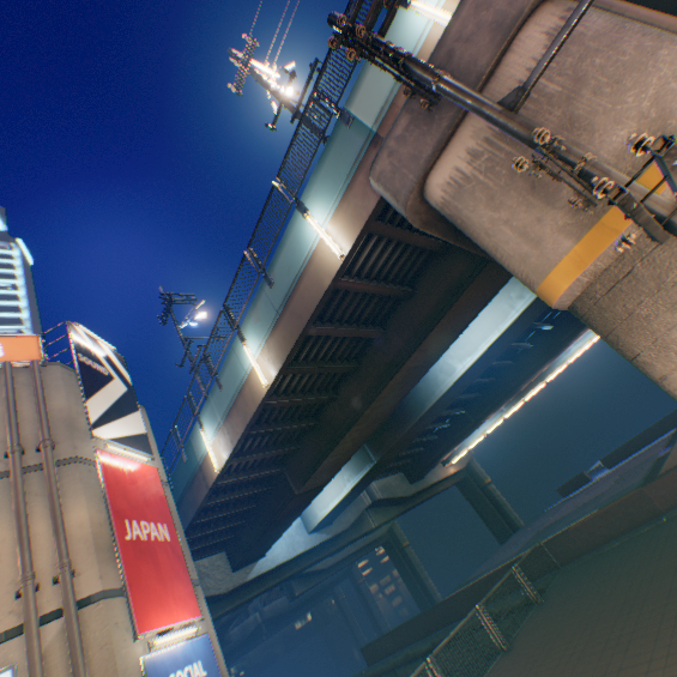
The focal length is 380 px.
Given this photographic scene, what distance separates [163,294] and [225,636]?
47902 mm

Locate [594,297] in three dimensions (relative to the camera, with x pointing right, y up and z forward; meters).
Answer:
(3.46, 0.55, 5.15)

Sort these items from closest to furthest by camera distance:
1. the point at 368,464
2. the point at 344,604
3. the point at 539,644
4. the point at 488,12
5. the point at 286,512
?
the point at 488,12 → the point at 539,644 → the point at 286,512 → the point at 368,464 → the point at 344,604

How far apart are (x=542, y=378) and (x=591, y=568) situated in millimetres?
20359

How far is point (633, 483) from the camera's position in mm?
19565

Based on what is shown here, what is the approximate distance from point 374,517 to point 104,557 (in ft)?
84.7

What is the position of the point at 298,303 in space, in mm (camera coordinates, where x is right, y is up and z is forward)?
(-1122, 1003, 10980)

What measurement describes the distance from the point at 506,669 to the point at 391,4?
1382 centimetres

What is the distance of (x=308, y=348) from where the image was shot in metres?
12.2

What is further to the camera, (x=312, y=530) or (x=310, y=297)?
(x=312, y=530)

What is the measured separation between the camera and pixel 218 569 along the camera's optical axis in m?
21.4

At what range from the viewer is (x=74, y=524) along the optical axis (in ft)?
26.3

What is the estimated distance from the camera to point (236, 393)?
13763 mm

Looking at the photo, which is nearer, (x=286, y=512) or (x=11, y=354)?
(x=11, y=354)

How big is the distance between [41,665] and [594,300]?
1003 cm

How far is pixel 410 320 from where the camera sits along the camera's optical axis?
1236cm

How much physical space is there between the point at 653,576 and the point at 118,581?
11.6 m

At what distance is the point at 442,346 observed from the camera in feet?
43.8

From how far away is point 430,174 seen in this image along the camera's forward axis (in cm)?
685

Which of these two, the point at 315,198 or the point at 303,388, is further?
the point at 303,388

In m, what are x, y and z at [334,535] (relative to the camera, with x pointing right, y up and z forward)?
(-0.22, -13.45, 26.44)

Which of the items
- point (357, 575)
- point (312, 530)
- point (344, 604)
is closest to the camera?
point (312, 530)

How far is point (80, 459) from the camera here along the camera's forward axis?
29.5ft
